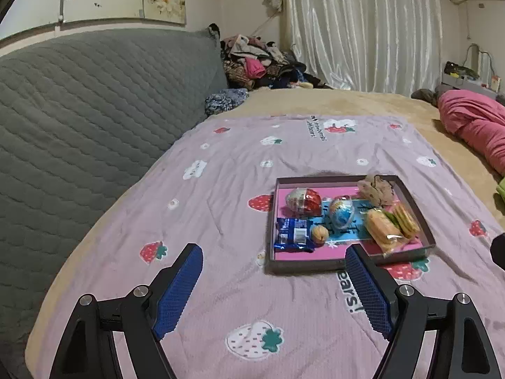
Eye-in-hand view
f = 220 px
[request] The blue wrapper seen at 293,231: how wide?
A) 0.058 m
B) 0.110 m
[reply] A
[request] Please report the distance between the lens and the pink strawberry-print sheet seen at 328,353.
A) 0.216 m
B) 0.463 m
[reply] A
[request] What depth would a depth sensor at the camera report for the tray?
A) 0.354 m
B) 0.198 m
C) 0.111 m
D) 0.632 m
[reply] A
